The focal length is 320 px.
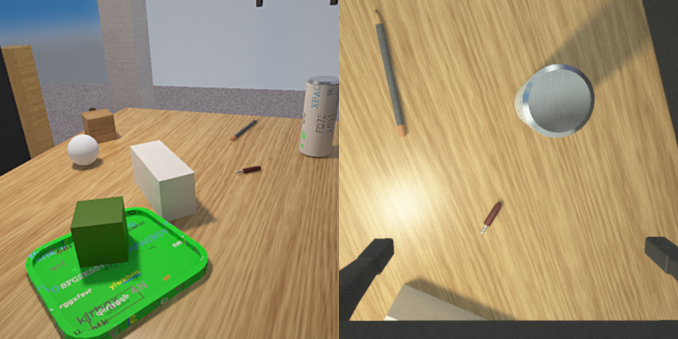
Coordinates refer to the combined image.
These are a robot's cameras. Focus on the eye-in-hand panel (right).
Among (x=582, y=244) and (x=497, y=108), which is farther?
(x=582, y=244)

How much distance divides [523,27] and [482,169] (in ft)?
0.54

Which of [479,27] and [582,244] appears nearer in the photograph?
[479,27]

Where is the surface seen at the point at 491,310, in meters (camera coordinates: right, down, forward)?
(-0.023, 0.183, 0.416)

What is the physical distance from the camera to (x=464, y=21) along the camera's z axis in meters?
0.35

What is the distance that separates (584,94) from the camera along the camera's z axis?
0.23 meters

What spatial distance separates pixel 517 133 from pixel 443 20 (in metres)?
0.15

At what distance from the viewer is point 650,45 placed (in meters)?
0.36

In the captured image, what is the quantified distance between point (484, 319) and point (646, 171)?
10.78 inches

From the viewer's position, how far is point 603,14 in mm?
350

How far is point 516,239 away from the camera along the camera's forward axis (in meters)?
0.40

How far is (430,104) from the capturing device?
36.3cm

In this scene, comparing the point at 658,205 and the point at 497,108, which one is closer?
the point at 497,108

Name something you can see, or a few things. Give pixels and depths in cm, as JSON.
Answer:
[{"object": "plug", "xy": [491, 216], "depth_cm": 38.2}, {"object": "block", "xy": [425, 308], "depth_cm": 38.3}, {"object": "can", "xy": [556, 101], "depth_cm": 23.5}, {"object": "pen", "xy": [390, 75], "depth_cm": 34.8}]

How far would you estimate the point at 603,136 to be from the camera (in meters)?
0.38

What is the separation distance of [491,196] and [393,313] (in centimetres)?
17.1

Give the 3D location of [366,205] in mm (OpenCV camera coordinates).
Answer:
(-175, 44, 384)

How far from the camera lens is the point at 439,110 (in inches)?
14.35
